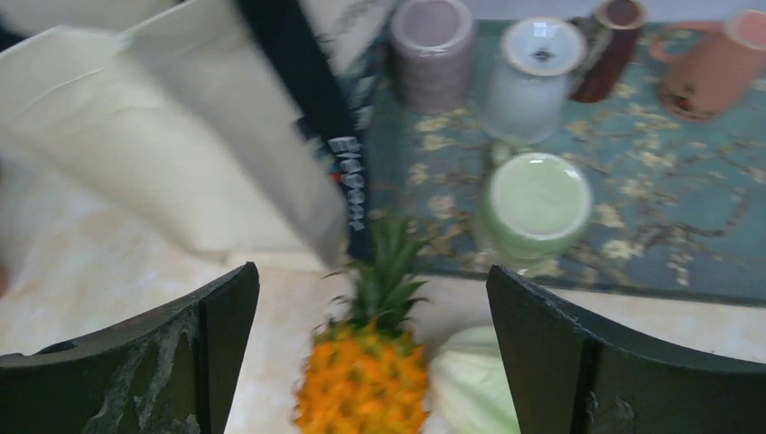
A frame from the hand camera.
Between the pale green mug and the pineapple, which would max() with key set to pixel x return, the pineapple or the pale green mug?

the pale green mug

Put a dot at the midpoint of the pale green mug and the pineapple: is the pale green mug to the dot's left or right?

right

